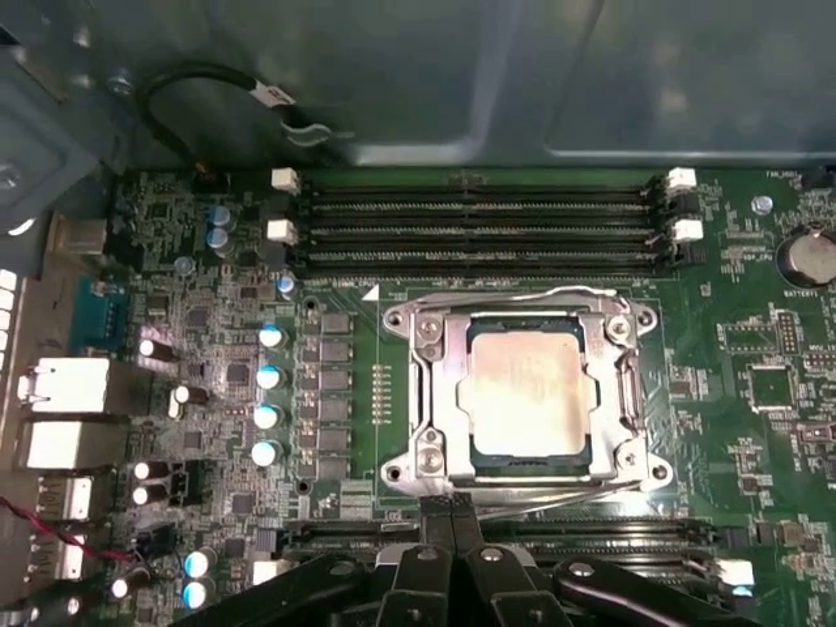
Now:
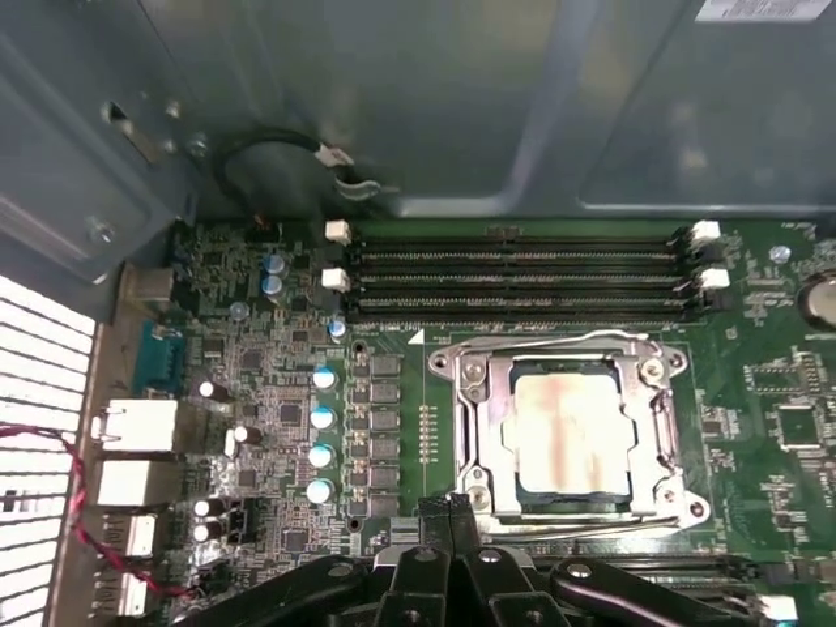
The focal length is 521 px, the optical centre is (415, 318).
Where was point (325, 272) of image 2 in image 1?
[271, 223]
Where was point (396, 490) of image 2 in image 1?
[346, 452]
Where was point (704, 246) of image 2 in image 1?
[679, 195]
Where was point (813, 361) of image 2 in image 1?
[790, 319]
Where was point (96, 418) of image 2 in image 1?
[22, 378]
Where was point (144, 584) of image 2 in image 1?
[78, 548]
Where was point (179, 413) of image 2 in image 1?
[112, 372]
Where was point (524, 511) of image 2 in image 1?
[478, 474]
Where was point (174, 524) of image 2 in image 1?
[117, 487]
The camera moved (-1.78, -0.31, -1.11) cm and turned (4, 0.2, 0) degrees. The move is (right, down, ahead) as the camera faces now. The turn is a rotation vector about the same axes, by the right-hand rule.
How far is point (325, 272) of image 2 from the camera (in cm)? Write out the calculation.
Match in image 1: (271, 223)
Lens distortion: small
Corrected for the turn = (271, 223) rotated by (-4, -0.2, 0) degrees = (271, 260)
Shift in x = 271 - 325 = -54 px
Pixels from centre = 271 - 415 = -144 px
Depth = (focal length · move right - pixels from centre · move ahead) / shift = (521 · (-1.78) - (-144) · (-1.11)) / (-54) = (-927.38 - 159.84) / (-54) = -1087.22 / (-54) = 20.1 cm
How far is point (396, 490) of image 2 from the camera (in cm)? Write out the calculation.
Match in image 1: (346, 452)
Lens distortion: small
Corrected for the turn = (346, 452) rotated by (-4, -0.2, 0) degrees = (343, 492)
Shift in x = 343 - 396 = -53 px
Pixels from centre = 343 - 415 = -72 px
Depth = (focal length · move right - pixels from centre · move ahead) / shift = (521 · (-1.78) - (-72) · (-1.11)) / (-53) = (-927.38 - 79.92) / (-53) = -1007.3 / (-53) = 19.0 cm
